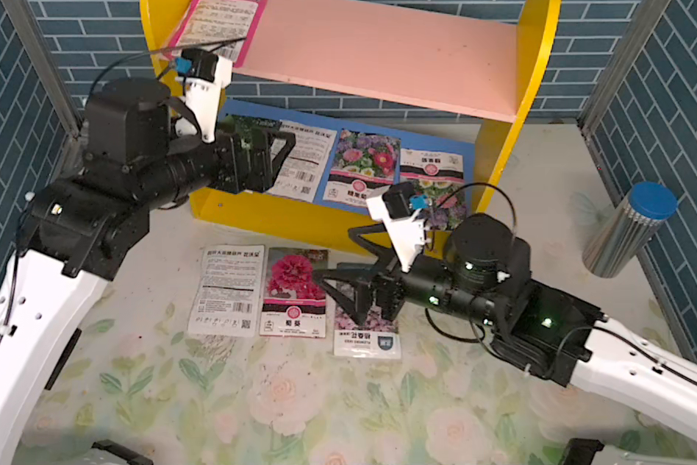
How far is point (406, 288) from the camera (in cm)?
60.1
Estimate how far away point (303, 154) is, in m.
0.979
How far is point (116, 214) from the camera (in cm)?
43.9
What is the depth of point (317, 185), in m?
0.937
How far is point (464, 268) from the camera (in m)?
0.526
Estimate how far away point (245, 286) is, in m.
0.973
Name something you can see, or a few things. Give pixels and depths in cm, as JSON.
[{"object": "silver canister blue lid", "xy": [617, 246], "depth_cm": 92.1}]
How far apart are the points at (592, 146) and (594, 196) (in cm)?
18.8
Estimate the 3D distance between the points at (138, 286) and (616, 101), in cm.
106.3
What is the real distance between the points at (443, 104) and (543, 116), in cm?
68.1
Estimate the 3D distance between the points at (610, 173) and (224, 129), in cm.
94.8
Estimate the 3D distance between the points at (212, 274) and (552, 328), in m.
0.625
